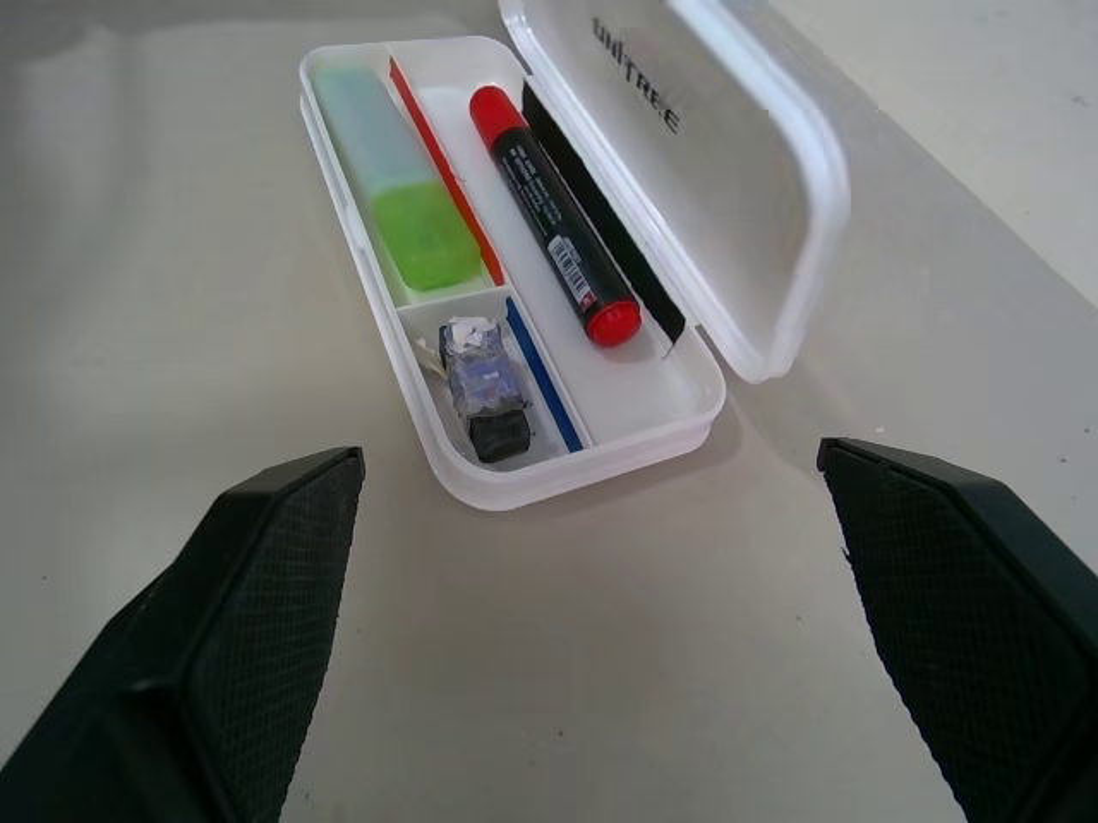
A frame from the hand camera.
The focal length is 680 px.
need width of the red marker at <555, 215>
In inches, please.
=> Approx. 0.7 inches
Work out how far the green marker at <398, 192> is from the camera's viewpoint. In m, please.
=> Approx. 0.221 metres
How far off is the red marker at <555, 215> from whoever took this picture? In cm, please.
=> Approx. 22.5 centimetres
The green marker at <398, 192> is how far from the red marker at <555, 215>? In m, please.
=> Approx. 0.052 metres
